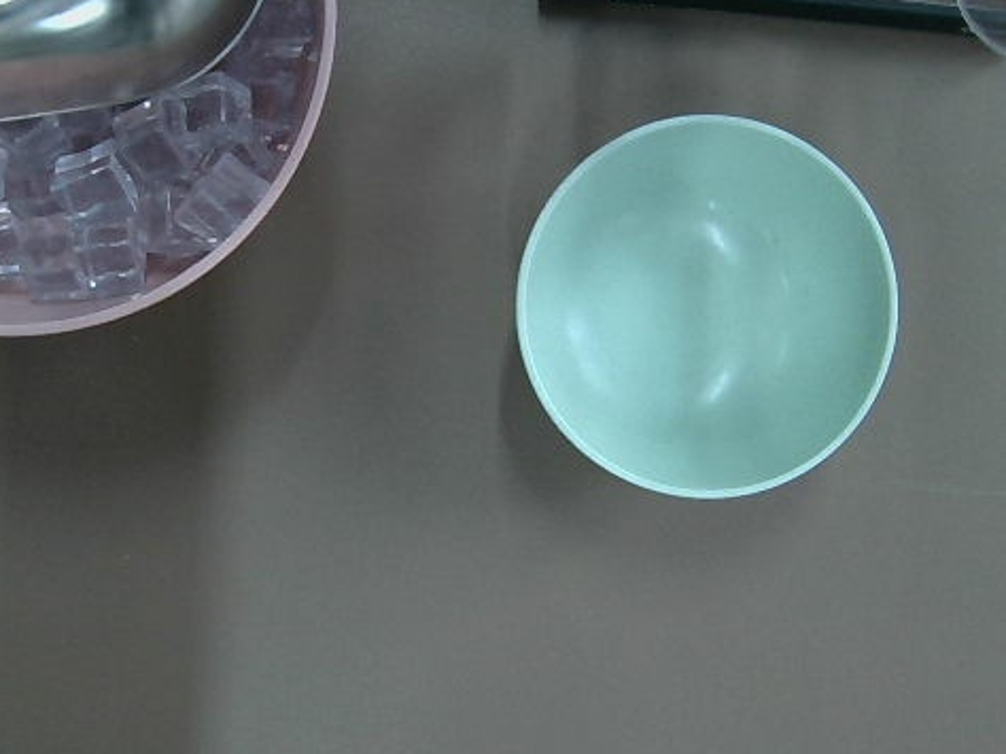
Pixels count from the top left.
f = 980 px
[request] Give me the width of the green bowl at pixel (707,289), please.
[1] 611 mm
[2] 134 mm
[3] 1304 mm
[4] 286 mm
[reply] [2]
